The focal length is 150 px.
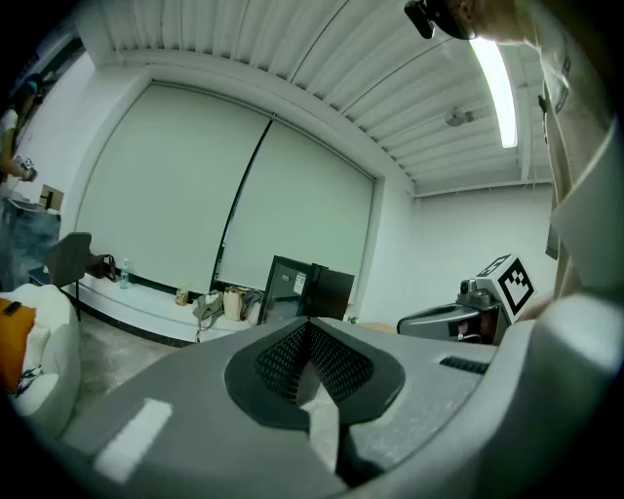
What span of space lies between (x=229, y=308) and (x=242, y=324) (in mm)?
179

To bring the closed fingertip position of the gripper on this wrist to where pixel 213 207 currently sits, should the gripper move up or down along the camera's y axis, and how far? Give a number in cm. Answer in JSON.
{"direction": "up", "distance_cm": 41.0}

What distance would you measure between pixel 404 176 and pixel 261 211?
2.380 metres

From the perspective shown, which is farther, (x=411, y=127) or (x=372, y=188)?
(x=372, y=188)

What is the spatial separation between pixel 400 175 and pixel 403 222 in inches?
31.28

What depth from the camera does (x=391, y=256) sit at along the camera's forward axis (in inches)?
82.07

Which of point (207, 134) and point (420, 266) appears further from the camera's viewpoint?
point (420, 266)

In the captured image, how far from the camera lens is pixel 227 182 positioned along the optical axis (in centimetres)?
123.4

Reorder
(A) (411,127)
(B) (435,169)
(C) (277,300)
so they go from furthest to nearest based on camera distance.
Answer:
(B) (435,169) → (A) (411,127) → (C) (277,300)

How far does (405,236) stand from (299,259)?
6.212 feet

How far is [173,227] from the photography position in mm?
1021

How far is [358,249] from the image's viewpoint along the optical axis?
199.7 cm

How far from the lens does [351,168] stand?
76.75 inches

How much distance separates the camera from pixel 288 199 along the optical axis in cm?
155.3

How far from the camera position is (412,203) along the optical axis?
8.064 ft

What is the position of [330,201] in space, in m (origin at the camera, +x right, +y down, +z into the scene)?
(0.252, -0.562, 1.790)

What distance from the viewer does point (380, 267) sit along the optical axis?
6.444 feet

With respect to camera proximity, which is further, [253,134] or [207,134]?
[253,134]

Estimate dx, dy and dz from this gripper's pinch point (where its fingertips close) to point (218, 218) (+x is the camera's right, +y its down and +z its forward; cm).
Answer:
(-84.1, -30.4, 110.9)

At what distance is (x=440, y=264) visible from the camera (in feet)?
6.158

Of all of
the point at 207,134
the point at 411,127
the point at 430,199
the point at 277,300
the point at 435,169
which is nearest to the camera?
the point at 277,300

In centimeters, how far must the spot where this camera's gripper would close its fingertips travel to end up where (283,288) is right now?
72.8

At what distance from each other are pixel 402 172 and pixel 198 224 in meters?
2.942

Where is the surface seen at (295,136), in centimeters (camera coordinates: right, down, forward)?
(-16.8, -132.6, 154.6)

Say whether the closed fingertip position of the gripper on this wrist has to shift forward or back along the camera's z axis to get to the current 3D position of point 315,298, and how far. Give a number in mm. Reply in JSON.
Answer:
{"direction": "forward", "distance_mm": 574}

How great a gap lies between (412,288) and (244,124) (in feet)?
10.932

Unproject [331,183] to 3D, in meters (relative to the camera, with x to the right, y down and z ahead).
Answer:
(0.270, -0.799, 1.792)
